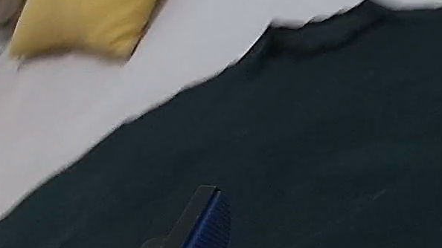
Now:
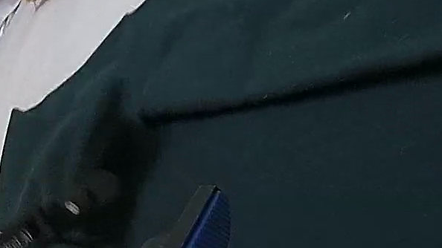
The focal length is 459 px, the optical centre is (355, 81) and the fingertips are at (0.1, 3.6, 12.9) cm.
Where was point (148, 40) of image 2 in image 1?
[154, 159]
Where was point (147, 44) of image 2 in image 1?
[154, 164]
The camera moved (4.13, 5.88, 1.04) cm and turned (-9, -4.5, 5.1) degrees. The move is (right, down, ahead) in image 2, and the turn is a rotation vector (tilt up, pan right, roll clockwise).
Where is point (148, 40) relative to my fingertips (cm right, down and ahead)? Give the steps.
Match in image 1: (154, 159)
Lens distortion: too large to triangulate
Estimated depth: about 32.7 cm
Right of the camera: about -16.0 cm
Down from the camera: about -3.2 cm
Offset = (right, down, depth) - fingertips = (-16.0, -3.2, 32.7) - (0.1, 3.6, 12.9) = (-16.1, -6.8, 19.8) cm
Between the fingers? no
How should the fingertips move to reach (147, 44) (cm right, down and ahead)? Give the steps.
Match in image 1: (154, 164)
Lens distortion: too large to triangulate
Estimated depth: about 32.6 cm
Right of the camera: about -16.0 cm
Down from the camera: about -2.8 cm
Offset = (right, down, depth) - fingertips = (-16.0, -2.8, 32.6) - (0.1, 3.6, 12.9) = (-16.1, -6.4, 19.7) cm
Between the fingers? no
